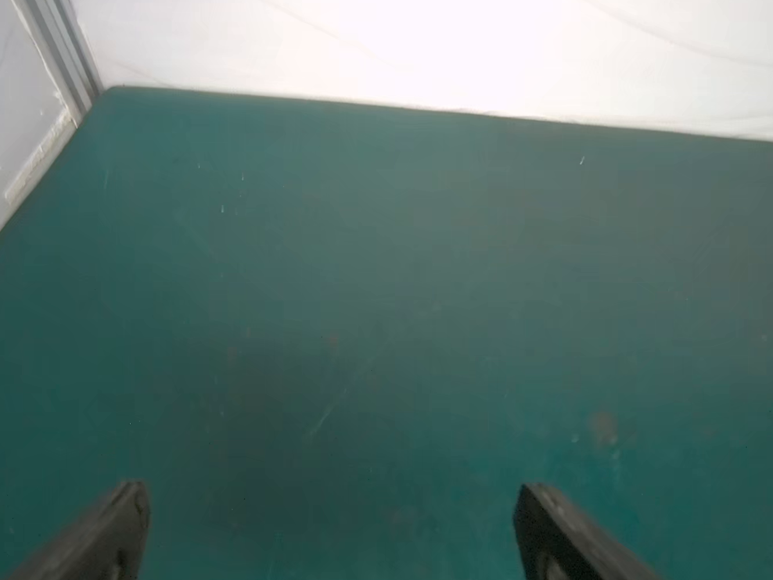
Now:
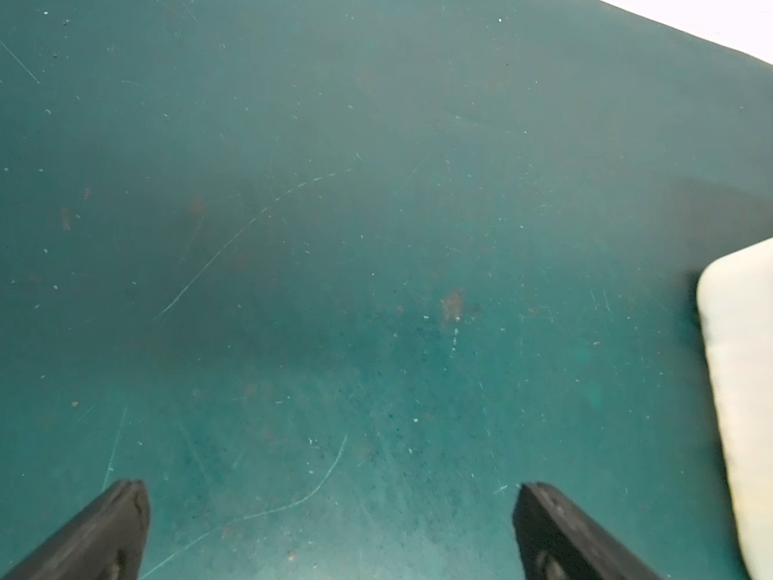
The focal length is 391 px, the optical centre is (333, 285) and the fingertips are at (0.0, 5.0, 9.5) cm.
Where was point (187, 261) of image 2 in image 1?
[327, 387]
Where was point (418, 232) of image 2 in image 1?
[545, 351]
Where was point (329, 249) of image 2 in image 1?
[457, 370]
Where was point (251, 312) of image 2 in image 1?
[390, 434]
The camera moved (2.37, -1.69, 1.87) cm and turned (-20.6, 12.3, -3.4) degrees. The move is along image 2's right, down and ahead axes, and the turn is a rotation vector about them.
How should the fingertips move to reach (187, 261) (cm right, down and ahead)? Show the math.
Same point in image 1: (327, 387)
Lens distortion: small
Without the rotation = (327, 387) rotated by (20.6, -12.3, 3.4) degrees = (240, 241)
Disparity in x = 240 − 187 = 53 px
Pixels from centre = 240 − 333 = -93 px
Depth = (focal length × move right − pixels from centre × move ahead) ÷ disparity = (391 × 2.37 − (-93) × 1.87) ÷ 53 = (926.67 − (-173.91)) ÷ 53 = 1100.58 ÷ 53 = 20.8 cm
Right of the camera = (x − centre x) × depth ÷ focal length = (187 − 333) × 20.8 ÷ 391 = -7.8 cm
Down from the camera = (y − centre y) × depth ÷ focal length = (261 − 285) × 20.8 ÷ 391 = -1.3 cm
Offset = (right, down, depth) − fingertips = (-7.8, -1.3, 20.8) − (0.0, 5.0, 9.5) = (-7.8, -6.3, 11.3) cm
Between the fingers? no
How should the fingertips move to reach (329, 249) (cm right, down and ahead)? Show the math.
Same point in image 1: (457, 370)
Lens distortion: small
Without the rotation = (457, 370) rotated by (20.6, -12.3, 3.4) degrees = (367, 231)
Disparity in x = 367 − 329 = 38 px
Pixels from centre = 367 − 333 = 34 px
Depth = (focal length × move right − pixels from centre × move ahead) ÷ disparity = (391 × 2.37 − 34 × 1.87) ÷ 38 = (926.67 − 63.58) ÷ 38 = 863.09 ÷ 38 = 22.7 cm
Right of the camera = (x − centre x) × depth ÷ focal length = (329 − 333) × 22.7 ÷ 391 = -0.2 cm
Down from the camera = (y − centre y) × depth ÷ focal length = (249 − 285) × 22.7 ÷ 391 = -2.1 cm
Offset = (right, down, depth) − fingertips = (-0.2, -2.1, 22.7) − (0.0, 5.0, 9.5) = (-0.2, -7.1, 13.2) cm
Between the fingers? no
